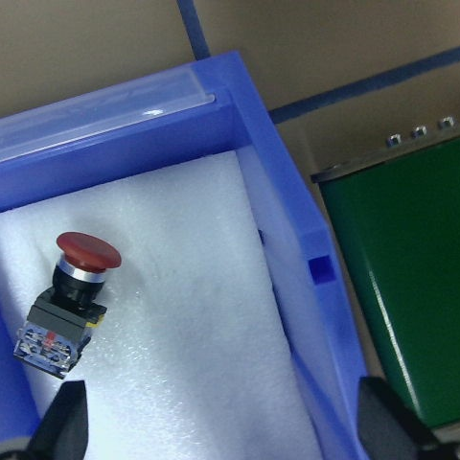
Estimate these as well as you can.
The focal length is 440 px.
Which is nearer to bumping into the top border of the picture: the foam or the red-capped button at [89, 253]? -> the red-capped button
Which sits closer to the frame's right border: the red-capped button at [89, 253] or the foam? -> the foam
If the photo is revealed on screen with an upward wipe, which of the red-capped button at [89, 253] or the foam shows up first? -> the foam
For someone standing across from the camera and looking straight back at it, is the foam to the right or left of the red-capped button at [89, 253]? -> left
